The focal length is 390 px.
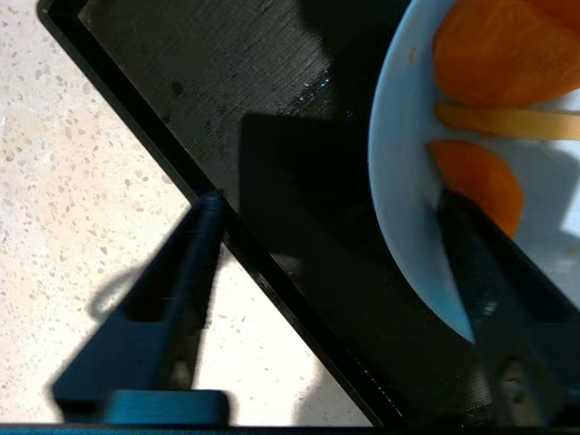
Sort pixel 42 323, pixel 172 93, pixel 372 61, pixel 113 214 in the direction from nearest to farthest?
pixel 372 61 < pixel 172 93 < pixel 113 214 < pixel 42 323

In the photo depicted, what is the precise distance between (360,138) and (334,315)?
80 millimetres

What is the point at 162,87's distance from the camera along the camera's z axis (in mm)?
163

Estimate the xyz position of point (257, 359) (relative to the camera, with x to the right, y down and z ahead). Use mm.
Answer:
(-16, 73, 201)

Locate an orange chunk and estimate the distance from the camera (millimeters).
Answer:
(479,179), 127 millimeters

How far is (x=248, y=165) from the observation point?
0.538 ft

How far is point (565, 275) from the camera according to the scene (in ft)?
0.45

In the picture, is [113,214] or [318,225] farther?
[113,214]

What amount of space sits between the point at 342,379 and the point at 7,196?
199 mm

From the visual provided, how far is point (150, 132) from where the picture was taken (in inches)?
6.53

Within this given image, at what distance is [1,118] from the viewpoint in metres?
0.20

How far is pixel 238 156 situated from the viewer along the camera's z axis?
16.4 centimetres

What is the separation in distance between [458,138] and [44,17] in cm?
16.7

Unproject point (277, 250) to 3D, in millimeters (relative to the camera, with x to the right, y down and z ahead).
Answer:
(-5, 15, 174)

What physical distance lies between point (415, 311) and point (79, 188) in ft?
0.56

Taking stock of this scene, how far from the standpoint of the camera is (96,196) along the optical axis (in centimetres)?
19.7

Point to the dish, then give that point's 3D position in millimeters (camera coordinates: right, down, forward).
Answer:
(577, 254), at (101, 13, 135)

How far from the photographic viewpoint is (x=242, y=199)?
0.17 m

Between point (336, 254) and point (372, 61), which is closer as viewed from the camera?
point (372, 61)
